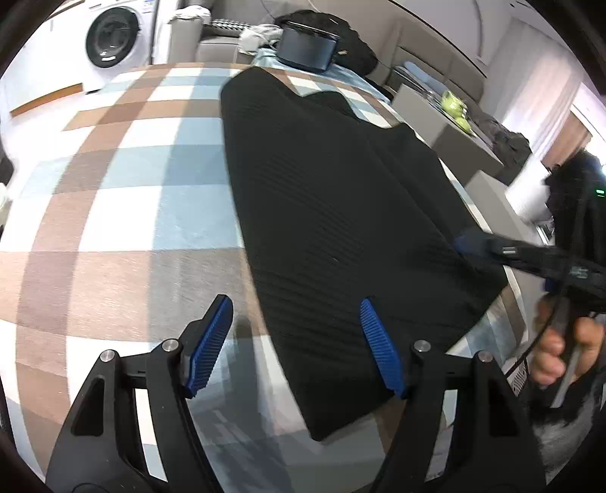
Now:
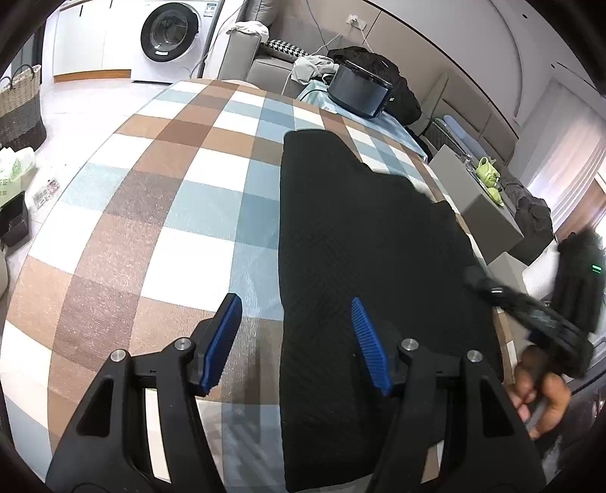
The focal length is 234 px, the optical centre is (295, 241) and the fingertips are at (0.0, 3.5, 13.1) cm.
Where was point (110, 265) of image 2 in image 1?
[55, 234]
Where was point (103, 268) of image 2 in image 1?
[51, 238]
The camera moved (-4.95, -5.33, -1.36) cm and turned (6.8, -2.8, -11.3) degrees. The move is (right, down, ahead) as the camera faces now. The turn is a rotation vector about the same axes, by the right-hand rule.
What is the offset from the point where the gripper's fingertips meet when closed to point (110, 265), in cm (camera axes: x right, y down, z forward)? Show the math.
Match in image 1: (55, 234)
Lens distortion: too large to triangulate
Depth by eye ≈ 15.3 cm
Right of the camera ≈ -15.9 cm
Down from the camera ≈ 2.1 cm
From the fingertips = (right, down, depth) − fingertips = (-15.9, 2.1, 15.3) − (0.0, 3.5, 13.1) = (-15.9, -1.4, 2.2) cm
Would the fingertips close on that exact spot? no
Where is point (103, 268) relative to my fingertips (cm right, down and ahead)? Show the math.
Match in image 1: (51, 238)
Lens distortion: too large to triangulate
Depth by eye ≈ 14.9 cm
Right of the camera ≈ -16.4 cm
Down from the camera ≈ 2.4 cm
From the fingertips = (right, down, depth) − fingertips = (-16.4, 2.4, 14.9) − (0.0, 3.5, 13.1) = (-16.4, -1.1, 1.8) cm
Would the fingertips close on that exact spot? no
